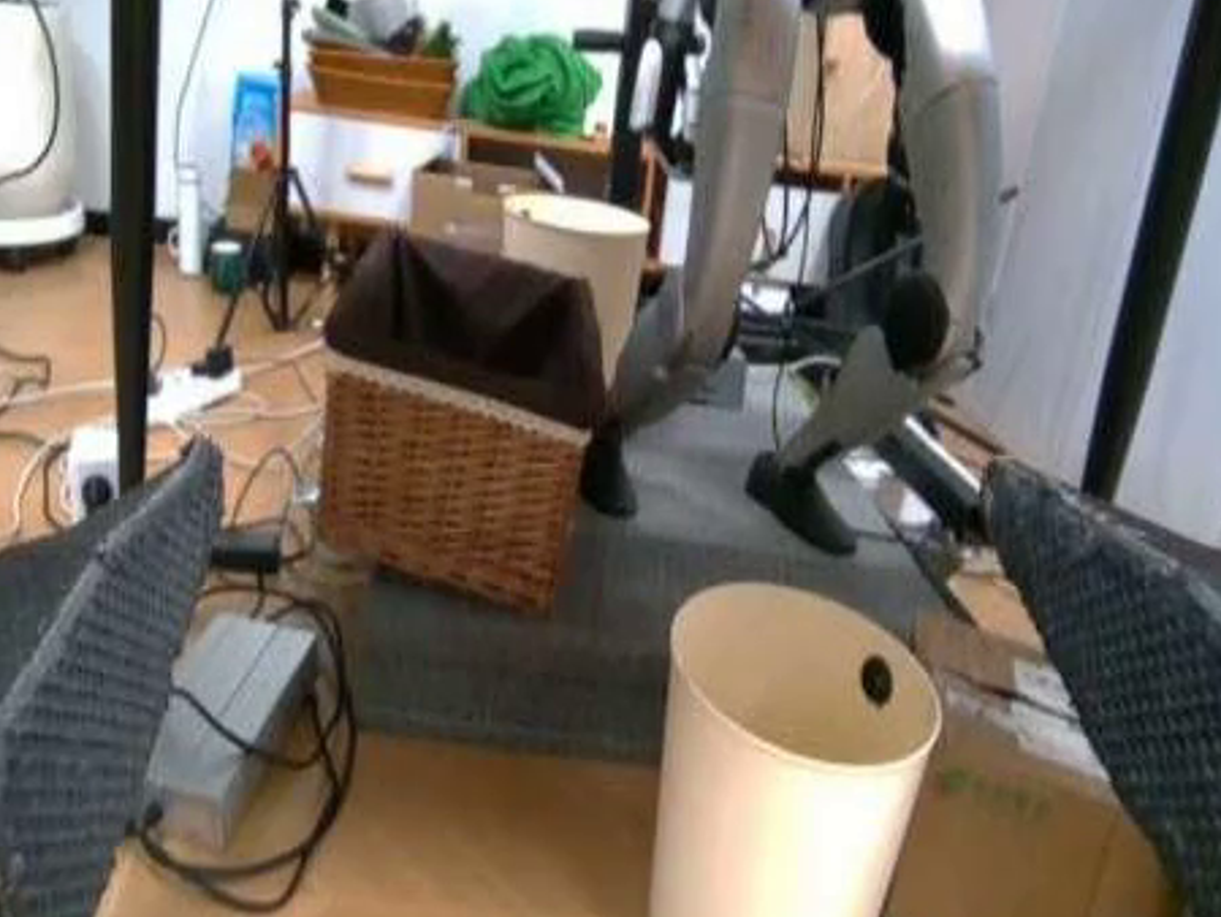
From the camera's viewpoint, the closer of the plain cream bin located at [801, 714] and the wicker basket located at [446, 481] is the plain cream bin.
At its longest, the wicker basket located at [446, 481] measures roughly 29 centimetres.
